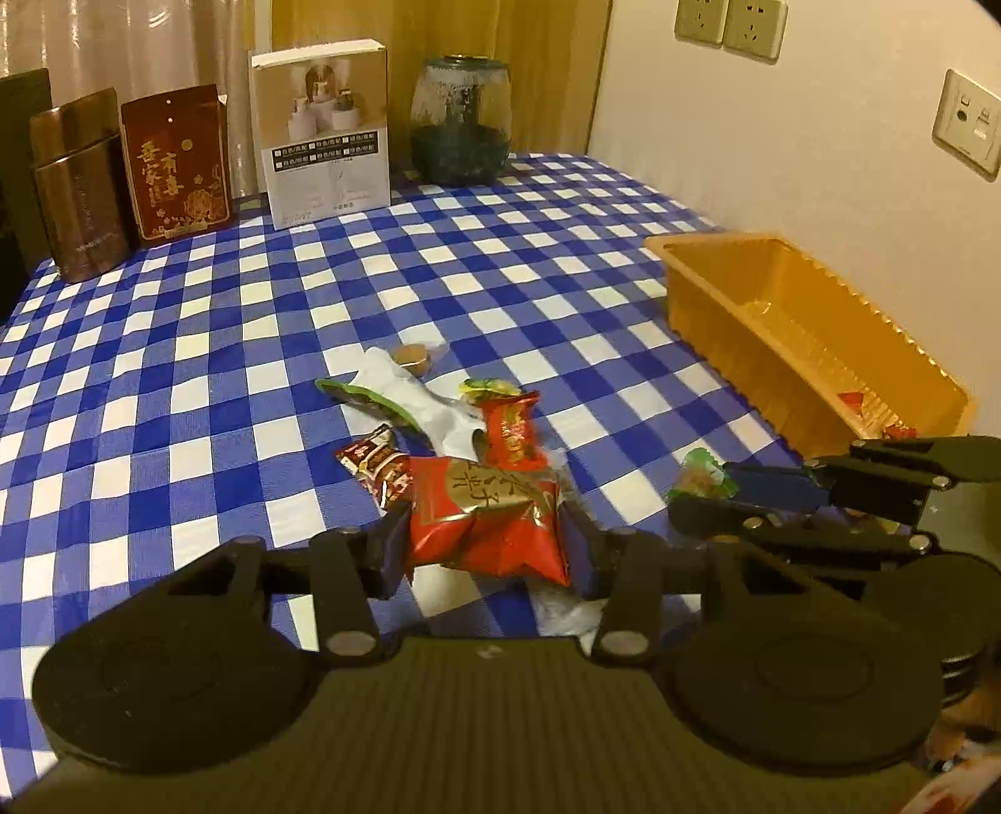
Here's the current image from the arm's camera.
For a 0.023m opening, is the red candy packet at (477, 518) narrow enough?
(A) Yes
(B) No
B

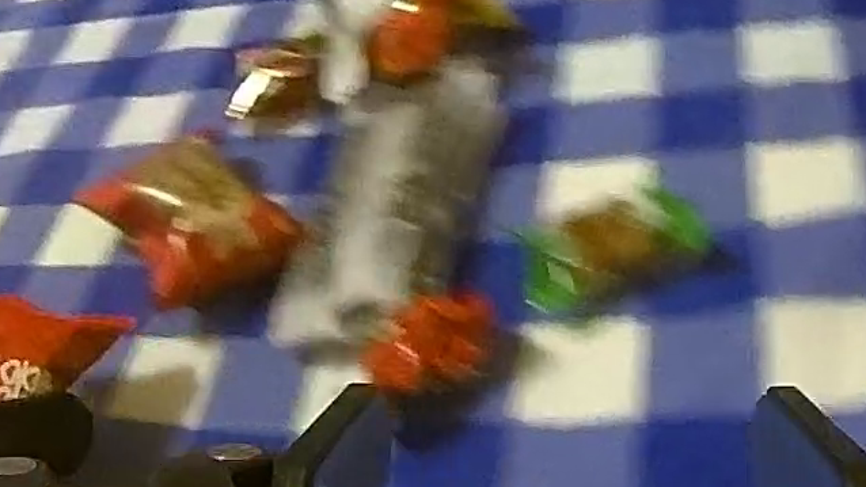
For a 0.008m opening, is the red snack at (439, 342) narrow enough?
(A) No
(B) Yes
A

